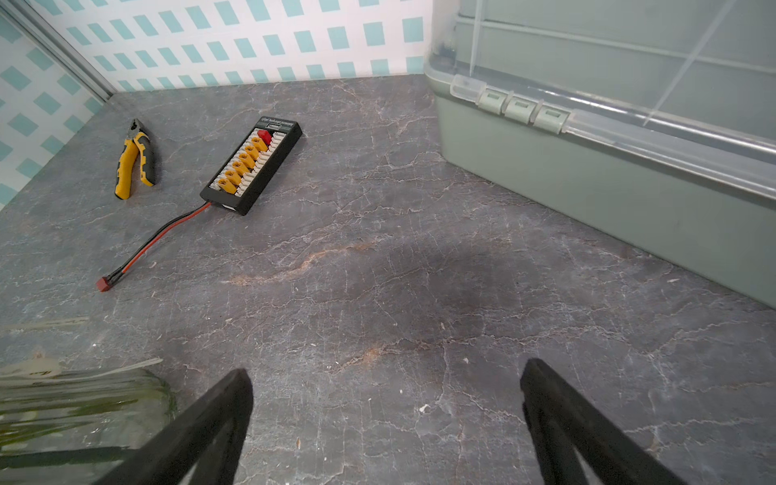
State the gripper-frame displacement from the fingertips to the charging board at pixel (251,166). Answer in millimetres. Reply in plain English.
The charging board at pixel (251,166) is 178 millimetres left, 2 millimetres up and 299 millimetres forward.
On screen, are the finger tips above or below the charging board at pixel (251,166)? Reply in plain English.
In the photo, the finger tips are below the charging board at pixel (251,166).
